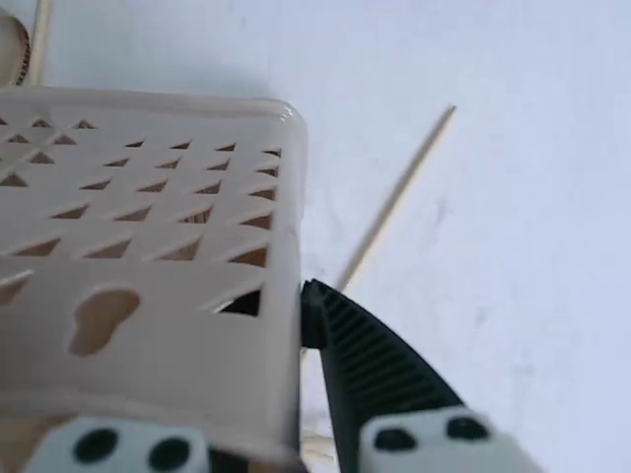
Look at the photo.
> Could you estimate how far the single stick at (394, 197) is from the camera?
23.3 centimetres
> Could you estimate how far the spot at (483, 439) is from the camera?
7.4 centimetres
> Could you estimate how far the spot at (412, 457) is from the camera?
7.1 centimetres
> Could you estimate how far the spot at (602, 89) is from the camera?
22.8 centimetres
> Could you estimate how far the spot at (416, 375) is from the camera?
9.1 centimetres
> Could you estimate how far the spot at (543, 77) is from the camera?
22.8 centimetres
